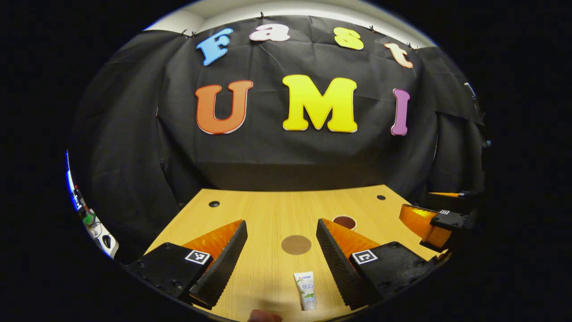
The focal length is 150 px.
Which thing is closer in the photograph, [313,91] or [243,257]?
[243,257]

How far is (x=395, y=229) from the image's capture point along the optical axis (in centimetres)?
33.2

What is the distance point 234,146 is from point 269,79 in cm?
37.8

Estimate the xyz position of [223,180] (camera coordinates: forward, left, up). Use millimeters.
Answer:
(609, 291, -94)

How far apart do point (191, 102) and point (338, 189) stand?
87.1 cm

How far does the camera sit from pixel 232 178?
1.995 feet

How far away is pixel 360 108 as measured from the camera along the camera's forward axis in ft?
1.83

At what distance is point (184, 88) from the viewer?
1.524ft

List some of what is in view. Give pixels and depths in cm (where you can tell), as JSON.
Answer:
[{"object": "small white toothpaste tube", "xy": [305, 290]}, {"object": "round brown coaster", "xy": [296, 244], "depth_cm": 33.1}, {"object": "desktop", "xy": [250, 206], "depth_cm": 51.0}]

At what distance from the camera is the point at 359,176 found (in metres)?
0.65

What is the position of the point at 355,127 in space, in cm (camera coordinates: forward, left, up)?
(58.7, -33.0, 18.9)

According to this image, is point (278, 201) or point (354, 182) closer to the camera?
point (278, 201)

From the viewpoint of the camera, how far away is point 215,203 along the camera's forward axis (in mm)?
494

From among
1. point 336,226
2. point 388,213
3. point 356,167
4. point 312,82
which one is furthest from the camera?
point 356,167

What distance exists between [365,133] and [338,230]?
2.055 feet

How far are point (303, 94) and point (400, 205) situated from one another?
0.73 metres

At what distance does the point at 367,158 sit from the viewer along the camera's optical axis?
624mm

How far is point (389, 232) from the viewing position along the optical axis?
1.073ft
